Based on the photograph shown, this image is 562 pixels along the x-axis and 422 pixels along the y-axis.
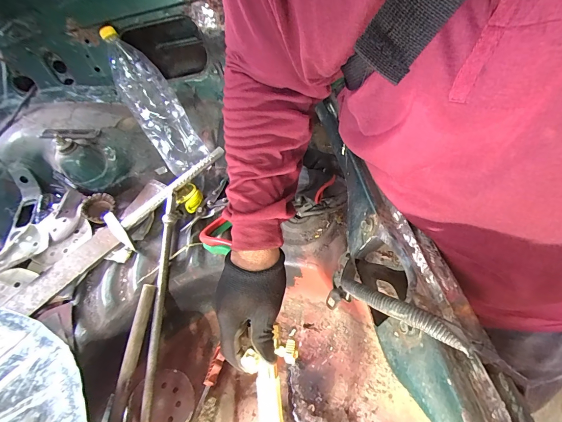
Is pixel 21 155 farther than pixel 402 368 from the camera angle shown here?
Yes

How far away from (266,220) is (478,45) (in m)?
0.257

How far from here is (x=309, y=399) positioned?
55.6cm

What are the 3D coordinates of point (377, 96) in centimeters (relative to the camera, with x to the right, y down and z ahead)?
(7.3, -8.7, 24.5)

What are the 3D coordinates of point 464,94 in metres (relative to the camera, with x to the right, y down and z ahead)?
(0.102, -0.065, 0.180)

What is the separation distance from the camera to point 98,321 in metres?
0.555

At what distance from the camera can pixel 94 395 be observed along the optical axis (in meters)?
0.549

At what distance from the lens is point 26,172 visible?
0.748m

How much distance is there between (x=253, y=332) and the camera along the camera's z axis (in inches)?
14.97

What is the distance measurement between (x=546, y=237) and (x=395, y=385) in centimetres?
42.3

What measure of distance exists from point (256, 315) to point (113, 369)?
0.372 m

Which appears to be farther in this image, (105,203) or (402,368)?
(105,203)

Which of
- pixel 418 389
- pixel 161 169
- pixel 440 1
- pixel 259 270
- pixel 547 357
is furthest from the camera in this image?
pixel 161 169

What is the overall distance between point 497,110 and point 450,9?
58mm

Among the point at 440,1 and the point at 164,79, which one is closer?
the point at 440,1

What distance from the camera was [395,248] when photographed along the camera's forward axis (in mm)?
294

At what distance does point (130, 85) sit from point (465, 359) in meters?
0.711

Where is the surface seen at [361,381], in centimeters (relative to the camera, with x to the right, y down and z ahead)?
(14.2, 29.9, 56.8)

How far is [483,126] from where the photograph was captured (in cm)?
18.3

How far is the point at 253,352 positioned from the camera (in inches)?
15.10

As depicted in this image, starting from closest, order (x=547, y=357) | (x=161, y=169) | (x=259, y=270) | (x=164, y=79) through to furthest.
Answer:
1. (x=259, y=270)
2. (x=547, y=357)
3. (x=164, y=79)
4. (x=161, y=169)

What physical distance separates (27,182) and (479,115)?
3.000 feet

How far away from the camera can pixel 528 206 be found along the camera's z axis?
0.213 meters
